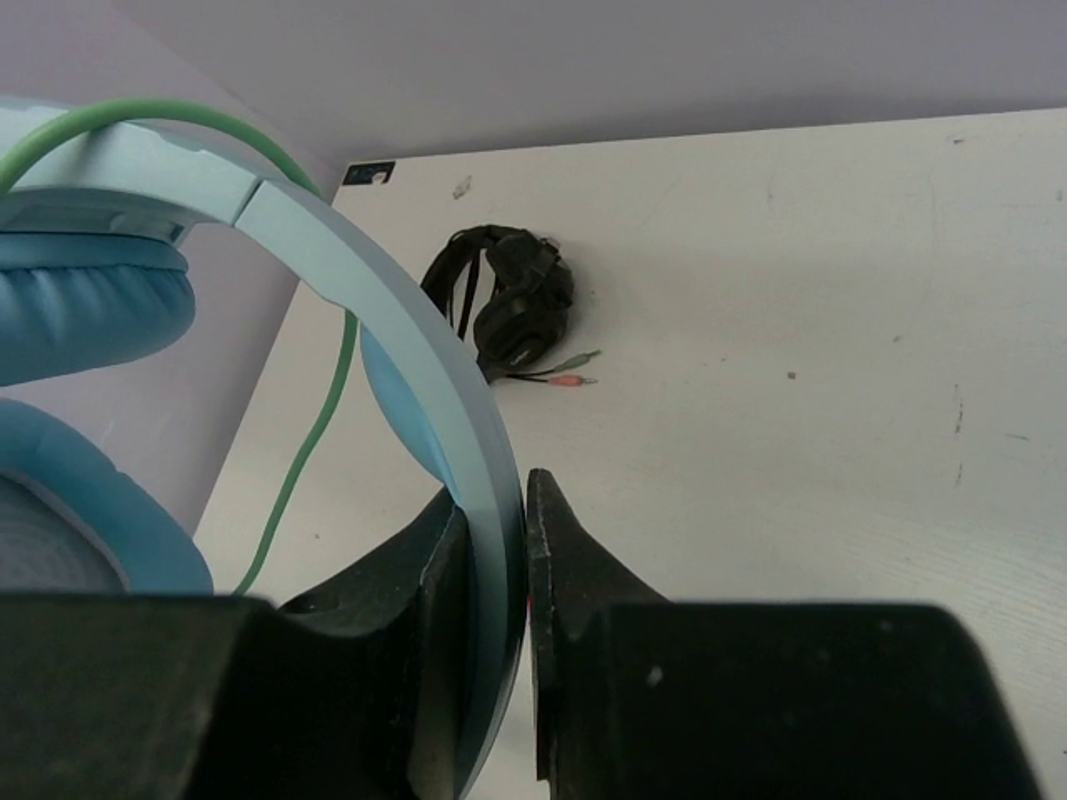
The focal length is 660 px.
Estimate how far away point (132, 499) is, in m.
0.204
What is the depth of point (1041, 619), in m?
0.362
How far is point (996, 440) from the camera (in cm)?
40.0
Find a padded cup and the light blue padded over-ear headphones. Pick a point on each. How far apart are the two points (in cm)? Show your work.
Padded cup: at (90, 300), depth ≈ 11.7 cm
Light blue padded over-ear headphones: at (105, 192), depth ≈ 10.7 cm
Offset across the image ≈ 1.9 cm
Depth offset = 11.7 - 10.7 = 1.0 cm
Distance = √(offset across the image² + depth offset²) = √(1.9² + 1.0²) = 2.1 cm
